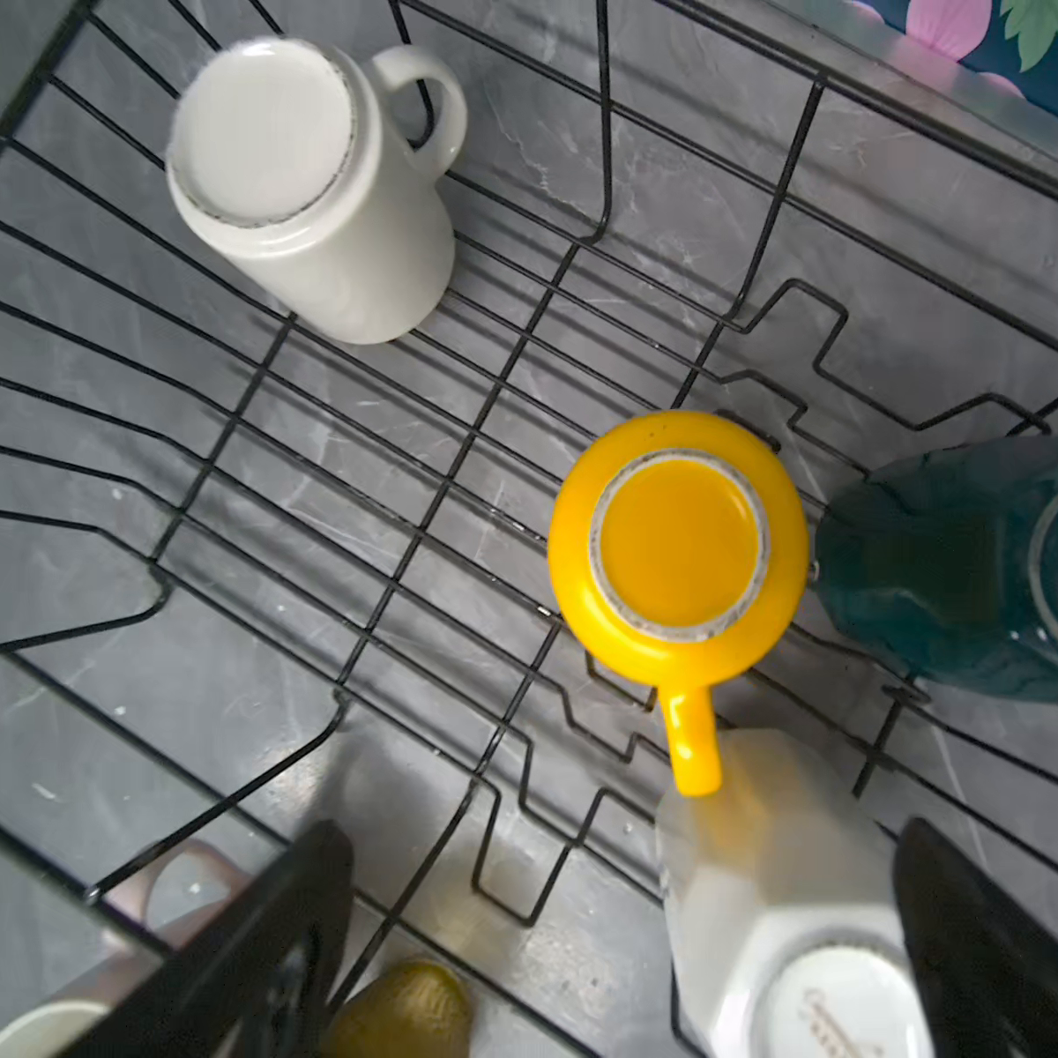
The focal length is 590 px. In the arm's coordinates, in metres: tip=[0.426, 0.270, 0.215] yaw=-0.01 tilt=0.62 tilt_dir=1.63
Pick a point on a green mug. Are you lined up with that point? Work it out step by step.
Green mug: at (1015, 566)
Going straight down, the gripper lands at: (626, 697)
Offset right in the image: about 0.101 m
Offset up in the image: about 0.048 m
Image right, in the arm's axes = (cos(yaw), sin(yaw)) = (cos(-0.01), sin(-0.01)) = (1.000, -0.010)
Image up, in the arm's axes = (-sin(yaw), cos(yaw)) = (0.010, 1.000)
Move = offset right * image right + offset up * image up = 0.101 * (1.000, -0.010) + 0.048 * (0.010, 1.000) = (0.101, 0.047) m
Goal = tip + move = (0.426, 0.270) + (0.101, 0.047) = (0.527, 0.317) m
Distance to move = sqrt(0.101^2 + 0.047^2) = 0.111 m
Lined up (within 0.02 m)? 0.111 >= 0.02, so no
